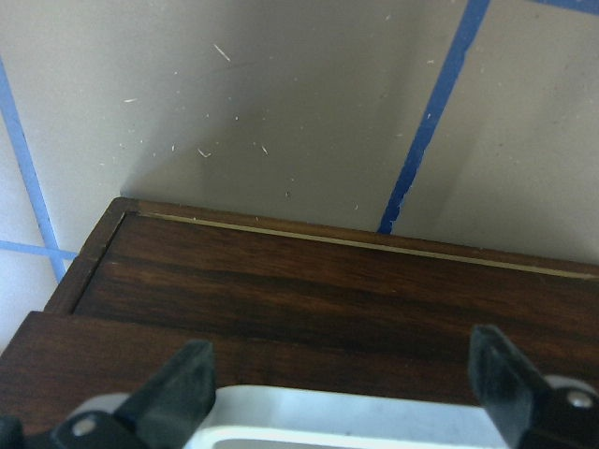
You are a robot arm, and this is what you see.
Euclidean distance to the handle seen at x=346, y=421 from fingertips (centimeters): 3.1
